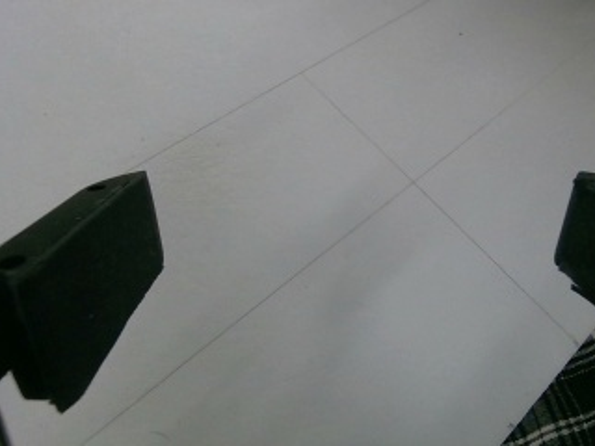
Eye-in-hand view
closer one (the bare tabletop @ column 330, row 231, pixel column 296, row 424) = pixel column 296, row 424
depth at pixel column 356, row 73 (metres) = 0.24
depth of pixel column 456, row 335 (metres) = 0.17
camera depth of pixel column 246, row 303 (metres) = 0.18
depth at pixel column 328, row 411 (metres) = 0.16
